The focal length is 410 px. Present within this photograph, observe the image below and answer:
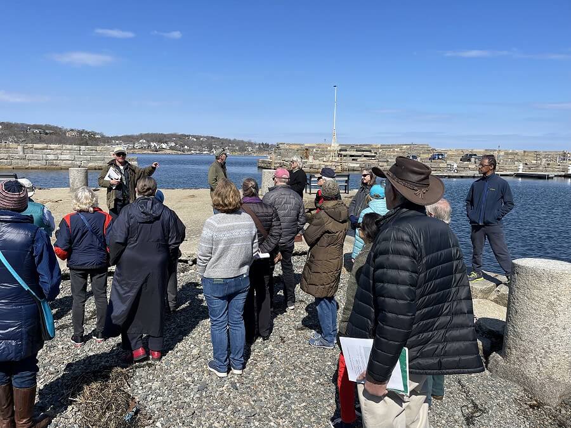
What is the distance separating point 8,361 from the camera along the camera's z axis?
3.00 metres

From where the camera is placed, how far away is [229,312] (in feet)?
13.5

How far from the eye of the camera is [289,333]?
521cm

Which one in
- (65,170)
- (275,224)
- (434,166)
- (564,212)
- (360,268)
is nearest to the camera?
(360,268)

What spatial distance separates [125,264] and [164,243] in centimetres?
43

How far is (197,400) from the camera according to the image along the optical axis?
3732mm

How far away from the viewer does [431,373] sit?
2.36 metres

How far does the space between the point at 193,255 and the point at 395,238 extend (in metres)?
6.34

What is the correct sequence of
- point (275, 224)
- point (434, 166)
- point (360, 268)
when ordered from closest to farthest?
point (360, 268) < point (275, 224) < point (434, 166)

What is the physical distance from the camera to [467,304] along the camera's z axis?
241cm

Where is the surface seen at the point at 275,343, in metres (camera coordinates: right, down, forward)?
(-0.12, 1.56, 4.93)

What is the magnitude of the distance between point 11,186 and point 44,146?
1505 inches

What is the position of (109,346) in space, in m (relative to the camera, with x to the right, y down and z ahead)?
(-2.05, 1.54, 4.75)

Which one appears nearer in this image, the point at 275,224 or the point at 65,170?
the point at 275,224

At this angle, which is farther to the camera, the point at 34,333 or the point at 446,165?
the point at 446,165

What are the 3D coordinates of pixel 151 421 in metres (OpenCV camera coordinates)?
(-1.13, 1.75, 3.43)

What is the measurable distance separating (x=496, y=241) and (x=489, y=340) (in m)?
2.38

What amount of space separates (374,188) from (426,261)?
364 cm

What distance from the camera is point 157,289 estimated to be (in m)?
4.24

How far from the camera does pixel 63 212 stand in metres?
13.2

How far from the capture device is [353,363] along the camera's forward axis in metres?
2.50

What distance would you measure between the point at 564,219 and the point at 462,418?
2193 centimetres

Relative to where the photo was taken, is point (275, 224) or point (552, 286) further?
point (275, 224)
